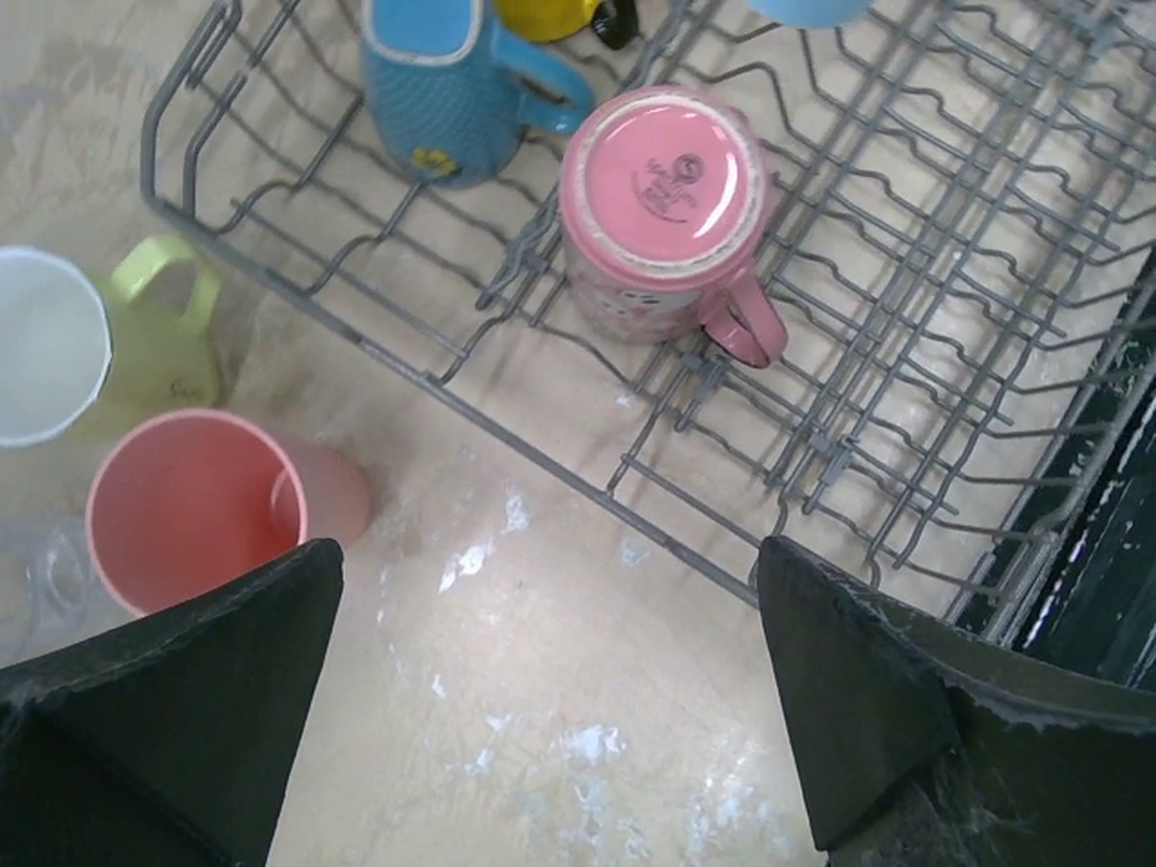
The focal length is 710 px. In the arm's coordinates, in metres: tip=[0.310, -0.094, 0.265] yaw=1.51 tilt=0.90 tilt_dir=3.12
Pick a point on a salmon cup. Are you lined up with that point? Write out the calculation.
Salmon cup: at (190, 508)
Going straight down, the gripper lands at: (586, 513)
Gap right in the picture ≈ -0.183 m
Gap up in the picture ≈ 0.004 m
Picture right, in the arm's axes = (cos(yaw), sin(yaw)) = (cos(1.51), sin(1.51)) = (0.061, 0.998)
Picture up, in the arm's axes = (-sin(yaw), cos(yaw)) = (-0.998, 0.061)
Move = gap right × picture right + gap up × picture up = -0.183 × (0.061, 0.998) + 0.004 × (-0.998, 0.061) = (-0.015, -0.182) m
Goal = tip + move = (0.310, -0.094) + (-0.015, -0.182) = (0.295, -0.276) m
Length of the move = √((-0.015)² + (-0.182)²) = 0.183 m
Lined up (within 0.02 m)? 0.183 ≥ 0.02, so no
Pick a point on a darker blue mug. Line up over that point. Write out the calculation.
Darker blue mug: at (443, 93)
Going straight down, the gripper lands at: (586, 513)
Gap right in the picture ≈ -0.062 m
Gap up in the picture ≈ 0.191 m
Picture right, in the arm's axes = (cos(yaw), sin(yaw)) = (cos(1.51), sin(1.51)) = (0.061, 0.998)
Picture up, in the arm's axes = (-sin(yaw), cos(yaw)) = (-0.998, 0.061)
Move = gap right × picture right + gap up × picture up = -0.062 × (0.061, 0.998) + 0.191 × (-0.998, 0.061) = (-0.194, -0.050) m
Goal = tip + move = (0.310, -0.094) + (-0.194, -0.050) = (0.116, -0.144) m
Length of the move = √((-0.194)² + (-0.050)²) = 0.200 m
Lined up already (within 0.02 m)? 0.200 ≥ 0.02, so no
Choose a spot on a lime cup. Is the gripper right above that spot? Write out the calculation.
Lime cup: at (127, 333)
Going straight down, the gripper lands at: (586, 513)
Gap right in the picture ≈ -0.195 m
Gap up in the picture ≈ 0.080 m
Picture right, in the arm's axes = (cos(yaw), sin(yaw)) = (cos(1.51), sin(1.51)) = (0.061, 0.998)
Picture up, in the arm's axes = (-sin(yaw), cos(yaw)) = (-0.998, 0.061)
Move = gap right × picture right + gap up × picture up = -0.195 × (0.061, 0.998) + 0.080 × (-0.998, 0.061) = (-0.092, -0.190) m
Goal = tip + move = (0.310, -0.094) + (-0.092, -0.190) = (0.218, -0.284) m
Length of the move = √((-0.092)² + (-0.190)²) = 0.211 m
Lined up (within 0.02 m)? 0.211 ≥ 0.02, so no
